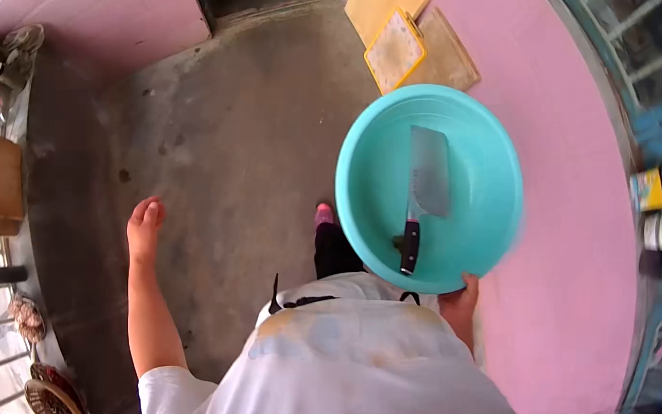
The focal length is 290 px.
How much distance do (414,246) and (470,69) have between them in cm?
79.1

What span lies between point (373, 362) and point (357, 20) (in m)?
1.687

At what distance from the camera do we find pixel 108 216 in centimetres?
117.9

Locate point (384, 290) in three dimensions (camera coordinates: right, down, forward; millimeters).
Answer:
(107, 162, 549)

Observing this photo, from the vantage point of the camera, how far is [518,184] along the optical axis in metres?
0.511

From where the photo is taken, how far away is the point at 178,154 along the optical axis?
4.559 feet

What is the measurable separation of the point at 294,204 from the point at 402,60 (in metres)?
0.857

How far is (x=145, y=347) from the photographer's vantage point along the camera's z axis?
1.095 ft

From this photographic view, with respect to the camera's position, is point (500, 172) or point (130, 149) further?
point (130, 149)

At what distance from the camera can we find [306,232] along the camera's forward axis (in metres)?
1.341

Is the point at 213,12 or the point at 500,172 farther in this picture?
the point at 213,12

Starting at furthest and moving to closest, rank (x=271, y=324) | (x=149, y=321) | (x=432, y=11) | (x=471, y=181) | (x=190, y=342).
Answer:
1. (x=190, y=342)
2. (x=432, y=11)
3. (x=471, y=181)
4. (x=149, y=321)
5. (x=271, y=324)

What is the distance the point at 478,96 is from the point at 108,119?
2.418m

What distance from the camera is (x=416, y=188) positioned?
561 millimetres

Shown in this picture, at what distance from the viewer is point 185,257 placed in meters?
1.311

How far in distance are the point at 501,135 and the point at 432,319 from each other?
1.297 ft

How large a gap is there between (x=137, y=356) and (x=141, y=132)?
1442mm

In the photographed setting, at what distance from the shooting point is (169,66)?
1.372 metres

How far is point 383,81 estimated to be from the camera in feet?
4.660

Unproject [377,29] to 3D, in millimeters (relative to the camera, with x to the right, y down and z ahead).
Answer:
(272, -926, 1328)

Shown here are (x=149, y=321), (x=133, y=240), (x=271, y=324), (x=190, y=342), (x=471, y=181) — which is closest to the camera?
(x=271, y=324)

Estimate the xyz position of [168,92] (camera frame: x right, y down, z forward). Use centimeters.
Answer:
(-89.7, -64.4, 136.6)

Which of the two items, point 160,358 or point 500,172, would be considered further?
point 500,172
